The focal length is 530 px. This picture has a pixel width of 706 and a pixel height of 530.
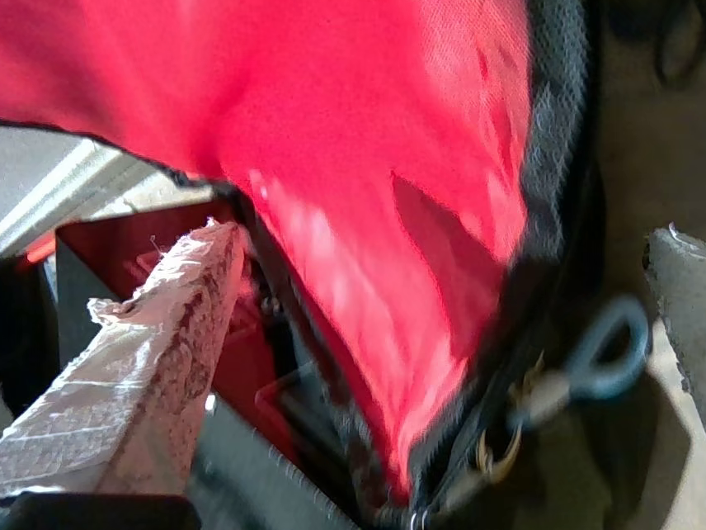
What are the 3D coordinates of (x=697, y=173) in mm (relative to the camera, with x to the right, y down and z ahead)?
(145, -39, 212)

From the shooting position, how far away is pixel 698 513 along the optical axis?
0.235m

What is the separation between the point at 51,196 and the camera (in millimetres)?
552

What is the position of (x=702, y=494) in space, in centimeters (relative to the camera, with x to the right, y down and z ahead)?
(16.5, 10.8, 23.3)

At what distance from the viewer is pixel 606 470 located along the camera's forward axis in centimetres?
26.0

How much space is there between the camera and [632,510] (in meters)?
0.256

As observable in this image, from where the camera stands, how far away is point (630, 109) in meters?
0.223

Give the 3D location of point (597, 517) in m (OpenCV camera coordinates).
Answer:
(0.131, 0.135, 0.269)

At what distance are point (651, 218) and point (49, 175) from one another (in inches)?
19.56

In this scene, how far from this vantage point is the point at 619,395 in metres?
0.246

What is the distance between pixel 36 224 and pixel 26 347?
20.5cm

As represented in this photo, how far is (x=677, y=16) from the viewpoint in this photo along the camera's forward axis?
7.96 inches

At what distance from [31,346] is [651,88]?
0.793 meters

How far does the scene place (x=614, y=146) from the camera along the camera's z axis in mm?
231

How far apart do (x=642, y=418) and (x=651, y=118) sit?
0.140m

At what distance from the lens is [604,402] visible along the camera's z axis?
252 millimetres
